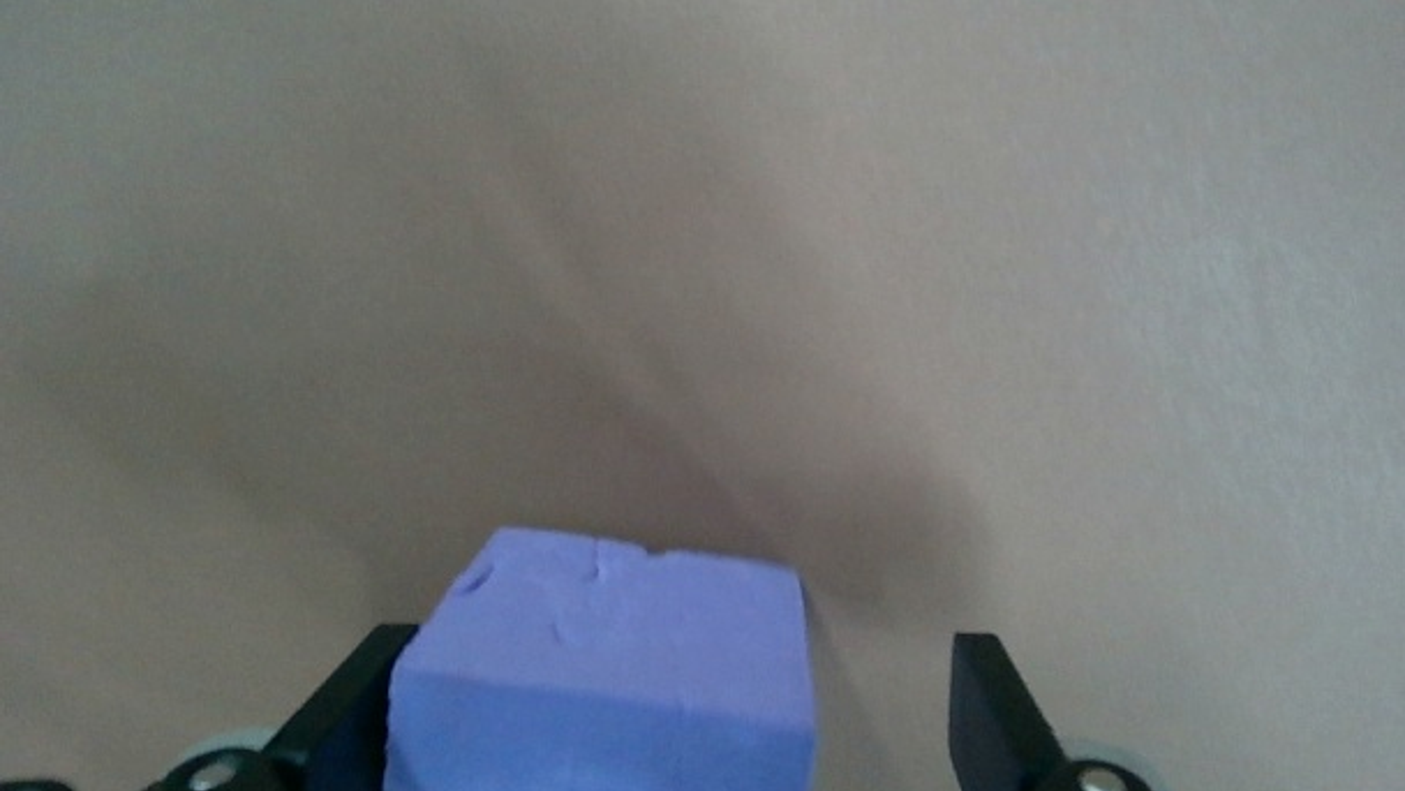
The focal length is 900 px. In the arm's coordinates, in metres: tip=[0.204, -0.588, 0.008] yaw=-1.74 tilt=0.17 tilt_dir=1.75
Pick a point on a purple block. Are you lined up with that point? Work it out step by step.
Purple block: pixel (604, 720)
Going straight down, the gripper lands at: (690, 677)
Offset right in the image: about -0.003 m
Offset up in the image: about 0.016 m, after correcting for the viewing angle (in raw pixels, the point is below the landing spot)
Image right, in the arm's axes = (cos(yaw), sin(yaw)) = (cos(-1.74), sin(-1.74)) = (-0.168, -0.986)
Image up, in the arm's axes = (-sin(yaw), cos(yaw)) = (0.986, -0.168)
Move = offset right * image right + offset up * image up = -0.003 * (-0.168, -0.986) + 0.016 * (0.986, -0.168) = (0.016, 0.000) m
Goal = tip + move = (0.204, -0.588) + (0.016, 0.000) = (0.220, -0.588) m
Distance to move = sqrt(0.016^2 + 0.000^2) = 0.016 m
Lined up (within 0.02 m)? 0.016 < 0.02, so yes
